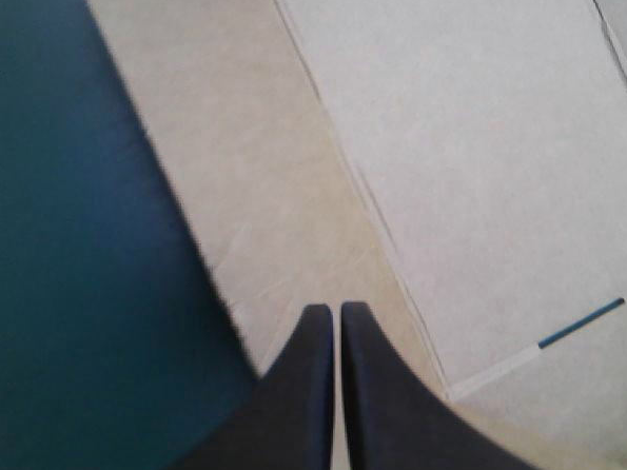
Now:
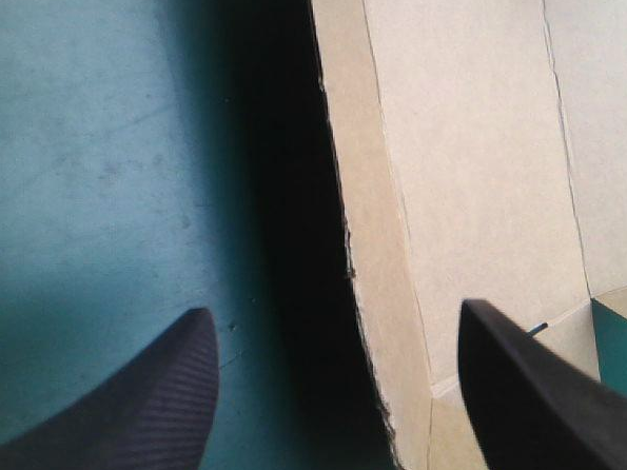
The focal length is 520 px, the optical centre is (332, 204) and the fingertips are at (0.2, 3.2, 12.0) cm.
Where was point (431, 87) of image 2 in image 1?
[390, 68]
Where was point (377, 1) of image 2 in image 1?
out of view
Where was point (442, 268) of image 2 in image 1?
[441, 260]
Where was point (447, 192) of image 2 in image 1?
[435, 176]
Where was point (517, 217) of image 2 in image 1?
[555, 181]
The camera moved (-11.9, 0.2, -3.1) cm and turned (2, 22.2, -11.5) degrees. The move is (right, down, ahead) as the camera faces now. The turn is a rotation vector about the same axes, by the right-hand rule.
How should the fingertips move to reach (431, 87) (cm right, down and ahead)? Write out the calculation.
Same point in image 1: (390, 68)
Lens distortion: small
Without the rotation = (390, 68) rotated by (-2, -22.2, 11.5) degrees = (211, 78)
Shift in x = 211 - 431 = -220 px
Pixels from centre = 211 - 332 = -121 px
Depth = (focal length · move right - pixels from centre · move ahead) / shift = (520 · (-11.9) - (-121) · (-3.1)) / (-220) = (-6188 - 375.1) / (-220) = -6563.1 / (-220) = 29.8 cm
Right of the camera = (x - centre x) · depth / focal length = (431 - 332) · 29.8 / 520 = 5.7 cm
Down from the camera = (y - centre y) · depth / focal length = (87 - 204) · 29.8 / 520 = -6.7 cm
From the fingertips = (right, down, depth) - fingertips = (5.7, -6.7, 29.8) - (0.2, 3.2, 12.0) = (5.5, -9.9, 17.8) cm
If I closed now, would that point be between the fingertips? no
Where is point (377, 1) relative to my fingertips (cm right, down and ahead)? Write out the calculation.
Same point in image 1: out of view, so can't triangulate
Depth by eye ≈ 27.9 cm
Right of the camera = (x - centre x) · depth / focal length = (377 - 332) · 27.9 / 520 = 2.4 cm
Down from the camera = (y - centre y) · depth / focal length = (1 - 204) · 27.9 / 520 = -10.9 cm
From the fingertips = (right, down, depth) - fingertips = (2.4, -10.9, 27.9) - (0.2, 3.2, 12.0) = (2.2, -14.1, 15.9) cm
If I closed now, would that point be between the fingertips? no
